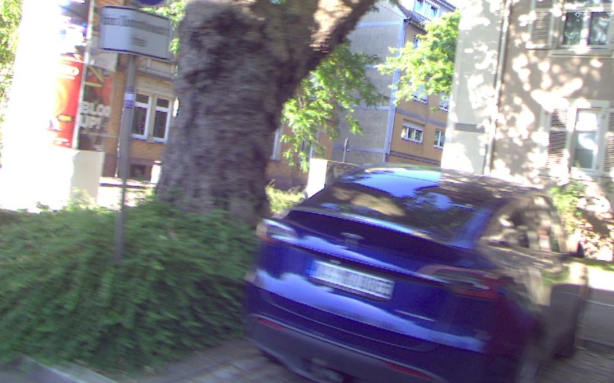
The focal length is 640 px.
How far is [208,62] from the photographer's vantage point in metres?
6.31

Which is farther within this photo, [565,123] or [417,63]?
[417,63]

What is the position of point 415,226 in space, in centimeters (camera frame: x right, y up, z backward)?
(63, -19, -371)

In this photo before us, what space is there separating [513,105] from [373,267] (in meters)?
13.9

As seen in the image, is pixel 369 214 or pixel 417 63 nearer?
pixel 369 214

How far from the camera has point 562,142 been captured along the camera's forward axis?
15.7 metres

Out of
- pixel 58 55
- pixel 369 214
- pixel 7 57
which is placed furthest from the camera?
pixel 7 57

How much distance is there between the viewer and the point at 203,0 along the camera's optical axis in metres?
6.26

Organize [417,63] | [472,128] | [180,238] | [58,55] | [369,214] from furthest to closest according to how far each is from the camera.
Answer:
[417,63] → [472,128] → [58,55] → [180,238] → [369,214]

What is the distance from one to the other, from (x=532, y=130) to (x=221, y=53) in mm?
11842

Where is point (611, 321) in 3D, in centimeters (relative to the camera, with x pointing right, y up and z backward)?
(397, -163, -833)

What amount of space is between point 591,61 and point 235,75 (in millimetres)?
12058

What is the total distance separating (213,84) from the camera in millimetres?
6302

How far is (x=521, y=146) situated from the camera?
1623 centimetres

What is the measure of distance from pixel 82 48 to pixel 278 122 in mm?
3962

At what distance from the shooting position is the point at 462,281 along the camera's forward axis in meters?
3.53

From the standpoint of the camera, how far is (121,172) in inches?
1055

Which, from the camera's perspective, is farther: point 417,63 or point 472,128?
point 417,63

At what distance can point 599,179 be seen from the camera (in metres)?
15.3

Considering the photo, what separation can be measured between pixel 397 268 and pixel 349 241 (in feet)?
1.07

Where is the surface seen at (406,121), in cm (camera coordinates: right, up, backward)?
(680, 461, -4330)

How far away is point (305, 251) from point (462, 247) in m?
0.93

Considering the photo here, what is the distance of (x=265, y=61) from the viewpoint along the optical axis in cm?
650
